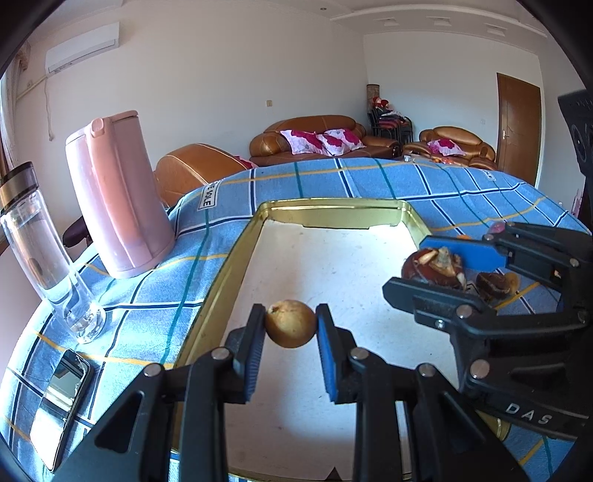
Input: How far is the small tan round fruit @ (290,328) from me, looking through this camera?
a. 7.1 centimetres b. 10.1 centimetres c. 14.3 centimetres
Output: b
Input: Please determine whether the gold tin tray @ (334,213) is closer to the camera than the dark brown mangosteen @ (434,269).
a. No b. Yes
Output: a
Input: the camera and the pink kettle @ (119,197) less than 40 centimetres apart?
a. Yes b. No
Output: a
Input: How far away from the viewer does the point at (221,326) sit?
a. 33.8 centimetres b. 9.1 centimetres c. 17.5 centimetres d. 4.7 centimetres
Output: c
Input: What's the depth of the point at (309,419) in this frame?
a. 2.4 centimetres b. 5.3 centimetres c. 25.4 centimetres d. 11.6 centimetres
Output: d
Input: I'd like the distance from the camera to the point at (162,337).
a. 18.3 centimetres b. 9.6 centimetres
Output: a
